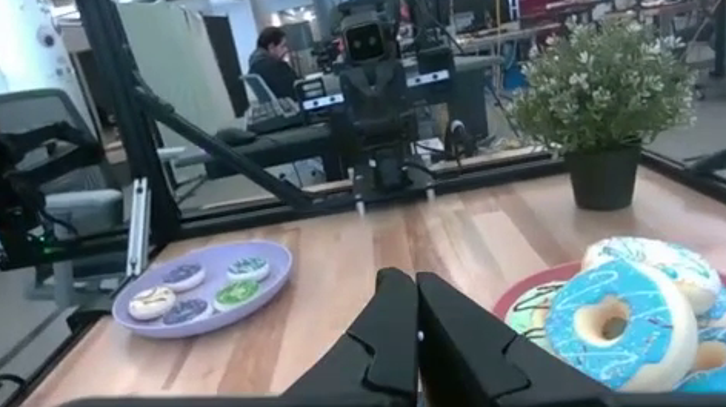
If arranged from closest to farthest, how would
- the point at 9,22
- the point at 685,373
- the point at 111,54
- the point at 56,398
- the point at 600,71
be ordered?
1. the point at 685,373
2. the point at 56,398
3. the point at 600,71
4. the point at 111,54
5. the point at 9,22

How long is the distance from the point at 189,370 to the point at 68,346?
0.175 m

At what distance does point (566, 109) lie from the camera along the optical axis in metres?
0.533

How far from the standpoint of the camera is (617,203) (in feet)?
1.921

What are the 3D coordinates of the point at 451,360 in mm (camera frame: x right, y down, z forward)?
(13, 23, 74)

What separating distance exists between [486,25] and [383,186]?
322.3 centimetres

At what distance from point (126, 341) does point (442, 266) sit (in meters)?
0.331

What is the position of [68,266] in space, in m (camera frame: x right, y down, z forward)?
(-0.936, 0.200, 1.582)

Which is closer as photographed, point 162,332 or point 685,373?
point 685,373

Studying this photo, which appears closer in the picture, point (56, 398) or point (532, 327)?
point (532, 327)

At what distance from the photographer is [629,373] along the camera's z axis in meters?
0.250

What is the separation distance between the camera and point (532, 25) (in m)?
3.598

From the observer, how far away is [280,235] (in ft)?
2.333

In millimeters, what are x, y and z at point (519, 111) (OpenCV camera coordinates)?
(186, -110, 592)

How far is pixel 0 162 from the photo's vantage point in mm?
739

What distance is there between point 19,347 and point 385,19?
253.0 centimetres

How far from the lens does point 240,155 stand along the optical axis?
0.761 metres

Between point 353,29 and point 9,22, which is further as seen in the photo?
point 9,22

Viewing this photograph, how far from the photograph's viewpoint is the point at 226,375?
1.360 ft

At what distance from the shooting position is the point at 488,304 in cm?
44.4

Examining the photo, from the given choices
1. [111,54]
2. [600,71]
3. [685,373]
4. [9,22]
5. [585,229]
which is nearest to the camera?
[685,373]

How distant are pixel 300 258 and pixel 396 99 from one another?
0.225 m

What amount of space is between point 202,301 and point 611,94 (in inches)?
18.68
